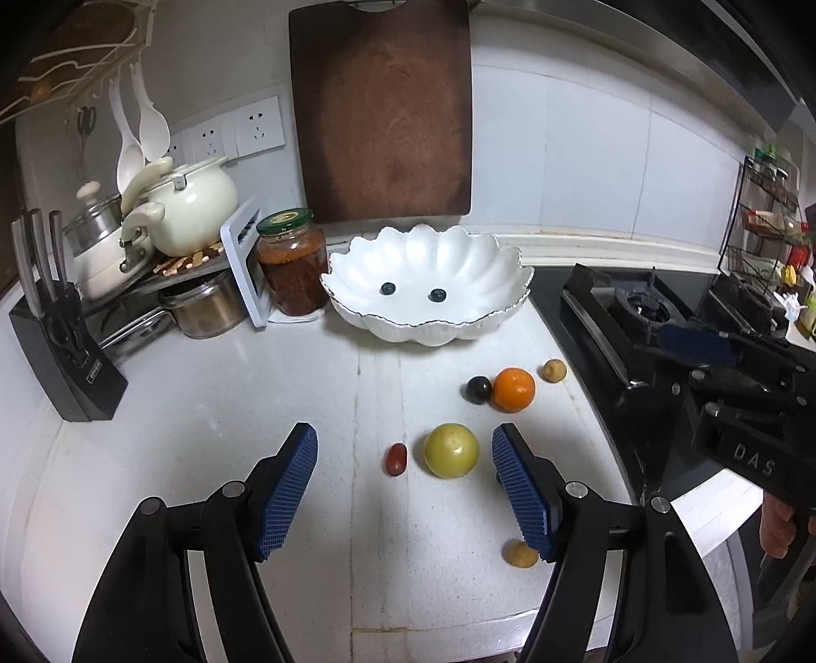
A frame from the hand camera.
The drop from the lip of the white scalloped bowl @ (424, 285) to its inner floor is 0.06 m.
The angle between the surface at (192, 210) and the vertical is 6 degrees.
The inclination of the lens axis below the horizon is 39 degrees.
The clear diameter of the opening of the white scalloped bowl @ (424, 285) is 0.27 m.
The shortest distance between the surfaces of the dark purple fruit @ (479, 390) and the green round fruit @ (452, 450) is 0.06 m.
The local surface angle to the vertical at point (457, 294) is 88 degrees.
